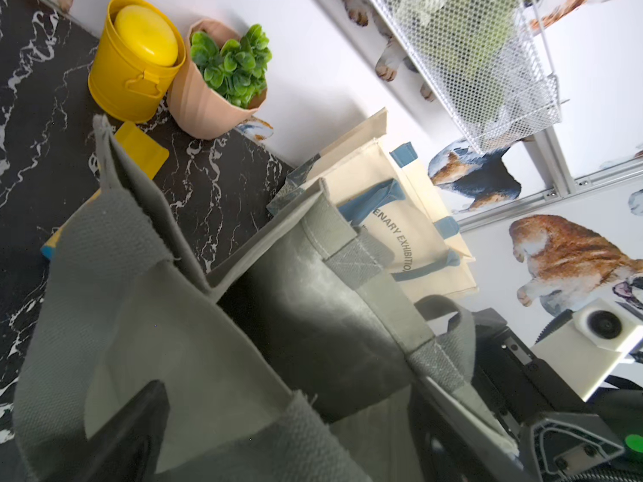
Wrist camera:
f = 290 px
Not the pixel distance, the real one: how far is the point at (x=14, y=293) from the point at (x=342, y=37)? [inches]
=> 20.2 in
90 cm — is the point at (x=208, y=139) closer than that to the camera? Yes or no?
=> yes
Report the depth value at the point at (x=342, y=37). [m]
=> 0.441 m
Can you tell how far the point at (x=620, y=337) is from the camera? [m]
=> 0.253 m
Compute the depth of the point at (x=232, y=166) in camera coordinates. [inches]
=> 20.1 in
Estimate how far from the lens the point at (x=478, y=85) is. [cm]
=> 38.9 cm
